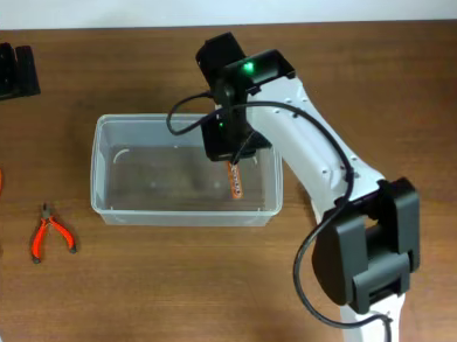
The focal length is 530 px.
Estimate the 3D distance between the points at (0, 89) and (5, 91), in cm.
0.7
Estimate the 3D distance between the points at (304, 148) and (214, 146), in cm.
25.0
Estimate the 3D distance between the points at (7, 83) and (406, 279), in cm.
52.6
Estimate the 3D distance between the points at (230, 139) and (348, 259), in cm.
30.3
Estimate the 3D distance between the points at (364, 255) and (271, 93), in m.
0.204
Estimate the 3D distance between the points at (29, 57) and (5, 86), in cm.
5.8
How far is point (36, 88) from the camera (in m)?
0.708
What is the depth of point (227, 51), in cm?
70.3
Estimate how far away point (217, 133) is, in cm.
80.1
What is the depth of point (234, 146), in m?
0.787
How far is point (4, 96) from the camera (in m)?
0.693
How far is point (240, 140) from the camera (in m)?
0.763
